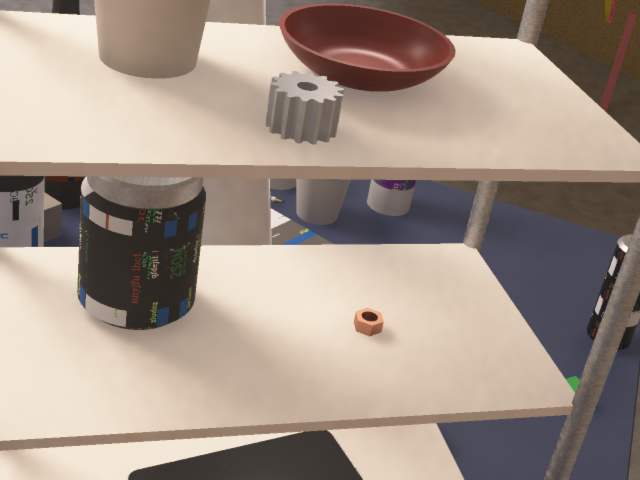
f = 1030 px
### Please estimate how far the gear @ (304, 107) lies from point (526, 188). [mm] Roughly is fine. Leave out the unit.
3179

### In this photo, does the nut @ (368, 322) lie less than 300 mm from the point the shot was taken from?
no

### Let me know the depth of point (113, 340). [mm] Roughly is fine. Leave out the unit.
587

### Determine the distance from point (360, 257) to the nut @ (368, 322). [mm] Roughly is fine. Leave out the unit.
87

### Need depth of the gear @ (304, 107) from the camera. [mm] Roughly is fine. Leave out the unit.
475

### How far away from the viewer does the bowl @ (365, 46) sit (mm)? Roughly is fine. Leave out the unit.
592

